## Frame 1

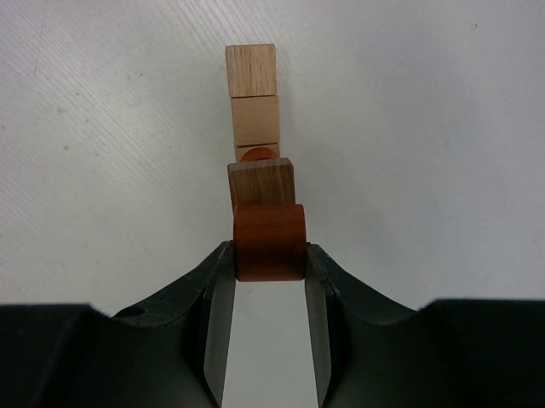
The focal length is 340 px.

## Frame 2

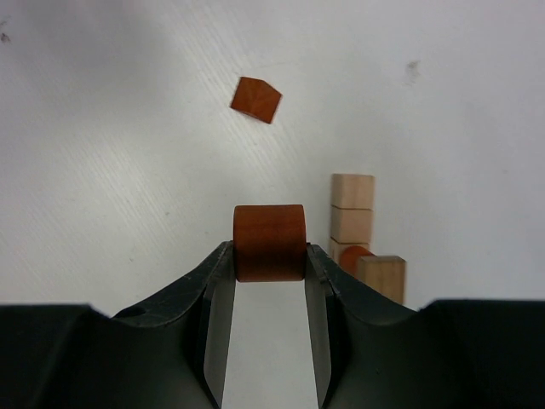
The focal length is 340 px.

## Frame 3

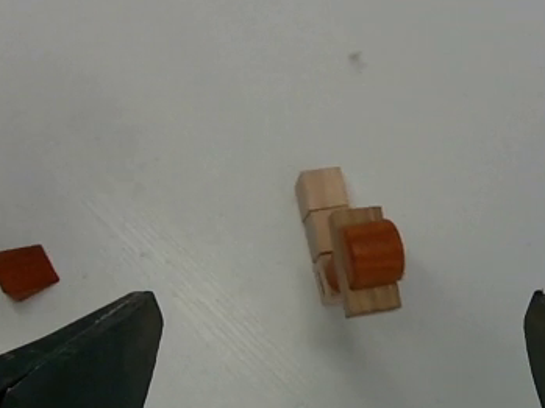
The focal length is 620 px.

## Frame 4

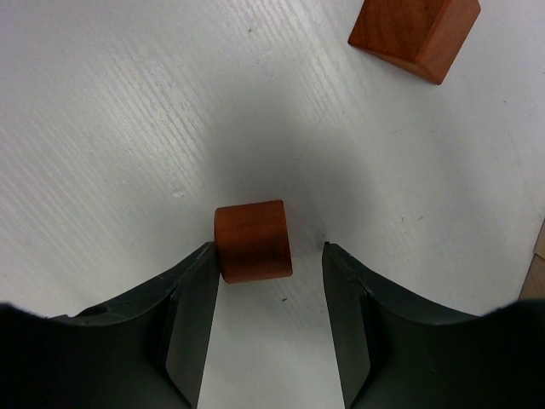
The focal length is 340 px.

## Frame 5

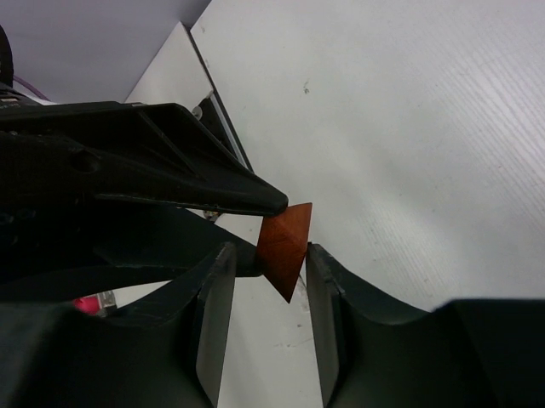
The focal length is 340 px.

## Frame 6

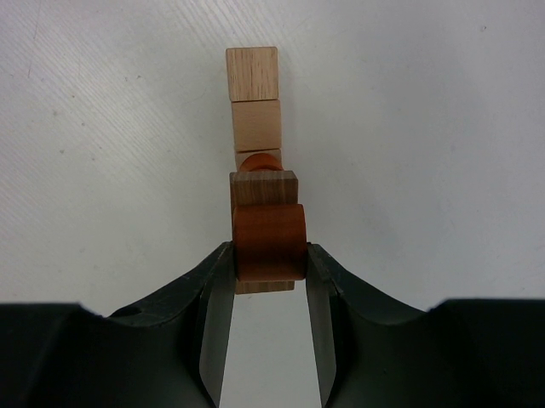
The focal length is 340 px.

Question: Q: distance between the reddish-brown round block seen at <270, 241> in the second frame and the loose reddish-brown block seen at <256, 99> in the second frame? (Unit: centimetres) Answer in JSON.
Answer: {"answer_cm": 17.7}

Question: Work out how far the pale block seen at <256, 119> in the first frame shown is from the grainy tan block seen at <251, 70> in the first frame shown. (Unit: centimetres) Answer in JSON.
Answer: {"answer_cm": 2.9}

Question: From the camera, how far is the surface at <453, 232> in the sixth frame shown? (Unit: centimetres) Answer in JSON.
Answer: {"answer_cm": 29.3}

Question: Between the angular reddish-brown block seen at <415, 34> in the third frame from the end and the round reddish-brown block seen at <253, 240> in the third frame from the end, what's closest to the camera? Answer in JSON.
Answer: {"answer": "angular reddish-brown block"}

